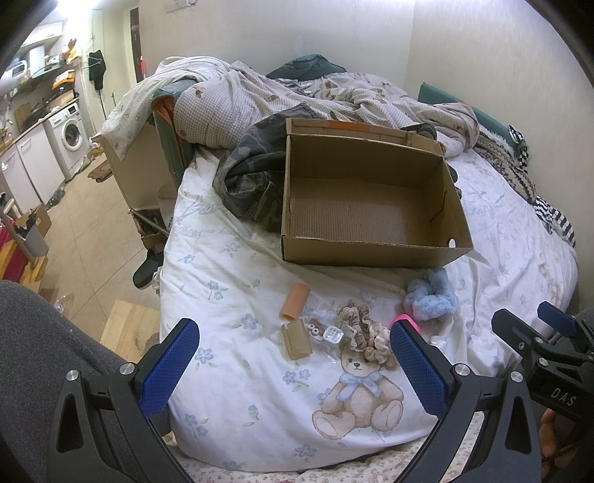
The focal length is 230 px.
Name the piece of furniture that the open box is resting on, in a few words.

A bed

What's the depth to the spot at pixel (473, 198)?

Estimated at 0.508 metres.

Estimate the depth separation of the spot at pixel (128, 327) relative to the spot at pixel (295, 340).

by 0.303 metres

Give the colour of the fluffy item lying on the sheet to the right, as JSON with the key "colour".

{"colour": "light blue"}

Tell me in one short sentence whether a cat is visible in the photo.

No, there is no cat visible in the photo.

